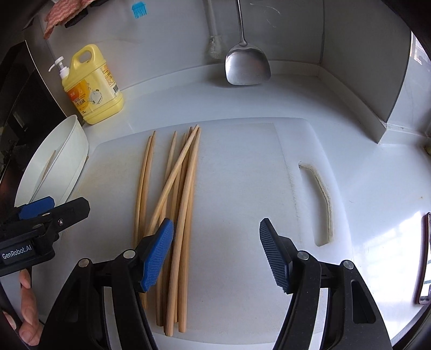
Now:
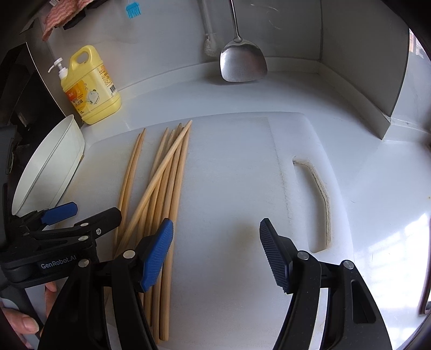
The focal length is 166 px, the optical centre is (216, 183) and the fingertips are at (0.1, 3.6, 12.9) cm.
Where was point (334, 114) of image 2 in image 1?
[334, 119]
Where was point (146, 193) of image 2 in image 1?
[164, 195]
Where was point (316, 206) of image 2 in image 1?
[319, 206]
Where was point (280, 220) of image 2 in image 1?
[290, 218]
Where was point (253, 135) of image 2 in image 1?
[262, 140]
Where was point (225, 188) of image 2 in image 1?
[238, 191]
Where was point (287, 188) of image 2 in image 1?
[294, 190]
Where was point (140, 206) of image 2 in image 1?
[159, 207]
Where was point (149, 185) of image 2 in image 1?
[165, 186]
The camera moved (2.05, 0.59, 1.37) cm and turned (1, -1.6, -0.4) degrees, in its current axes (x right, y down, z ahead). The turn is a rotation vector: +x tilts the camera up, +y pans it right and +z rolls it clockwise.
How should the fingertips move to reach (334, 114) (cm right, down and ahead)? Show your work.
Match in image 1: (334, 119)
Lens distortion: too large to triangulate
Estimated depth: about 20.9 cm
Right of the camera: about 19.9 cm
Down from the camera: about -11.7 cm
Offset = (right, down, depth) - fingertips = (19.9, -11.7, 20.9) - (0.1, 3.6, 12.9) = (19.8, -15.3, 8.0) cm
Is that point where the fingertips would close? no
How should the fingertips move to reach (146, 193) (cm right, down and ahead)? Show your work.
Match in image 1: (164, 195)
Lens distortion: too large to triangulate
Estimated depth: about 15.3 cm
Right of the camera: about -6.9 cm
Down from the camera: about 1.0 cm
Offset = (right, down, depth) - fingertips = (-6.9, 1.0, 15.3) - (0.1, 3.6, 12.9) = (-7.0, -2.6, 2.4) cm
Is that point where the fingertips would close? no
